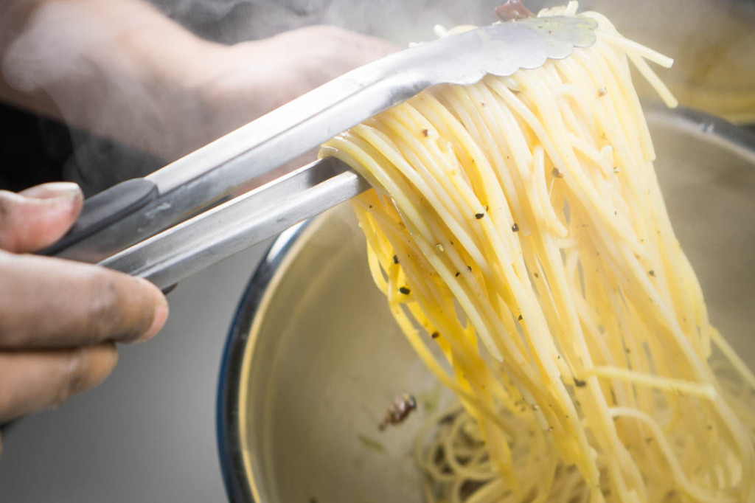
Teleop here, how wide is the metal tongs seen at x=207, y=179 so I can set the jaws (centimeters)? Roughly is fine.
4
